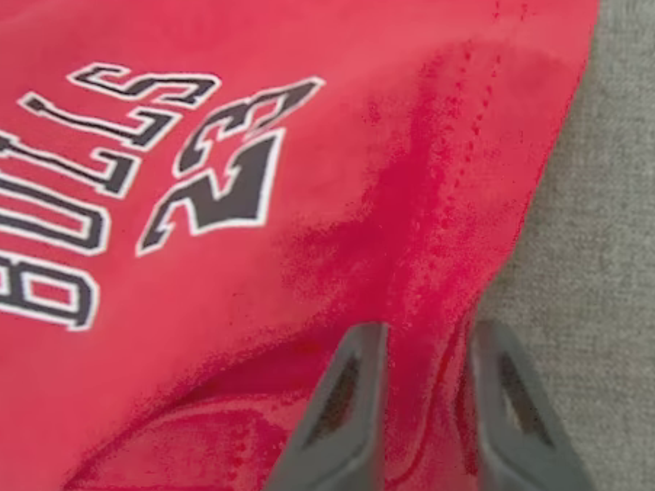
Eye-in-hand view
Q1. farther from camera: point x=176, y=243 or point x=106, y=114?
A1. point x=106, y=114

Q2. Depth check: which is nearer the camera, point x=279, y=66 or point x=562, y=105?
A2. point x=562, y=105

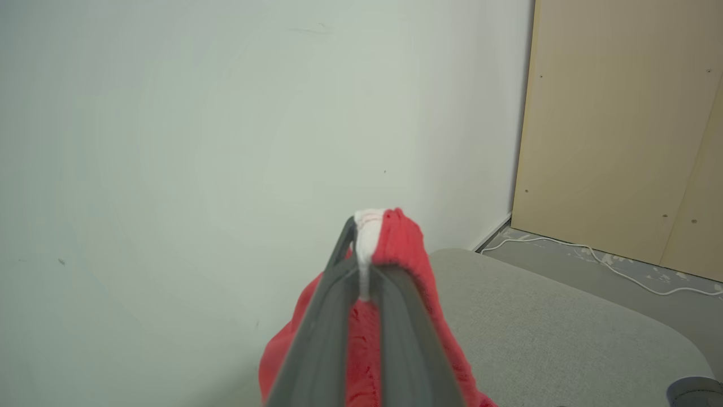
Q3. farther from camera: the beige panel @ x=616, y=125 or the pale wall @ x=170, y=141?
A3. beige panel

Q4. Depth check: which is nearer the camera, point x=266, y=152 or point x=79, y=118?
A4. point x=79, y=118

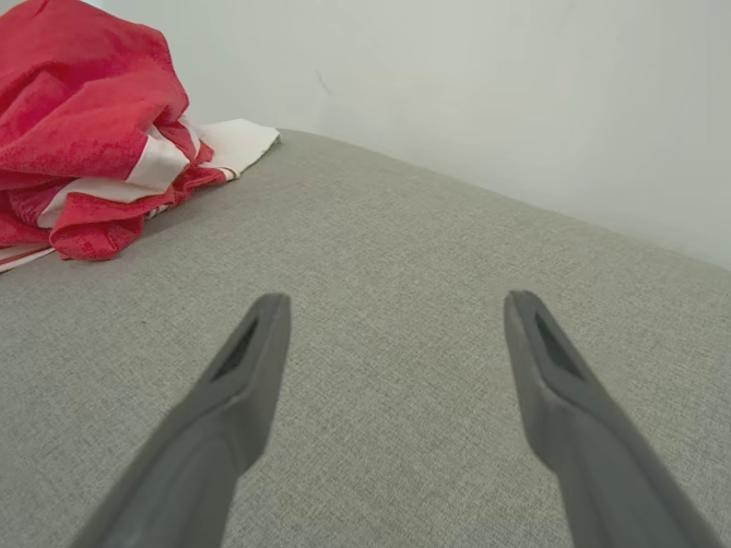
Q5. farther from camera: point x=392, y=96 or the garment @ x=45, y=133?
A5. point x=392, y=96

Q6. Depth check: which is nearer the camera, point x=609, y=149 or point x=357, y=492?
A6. point x=357, y=492

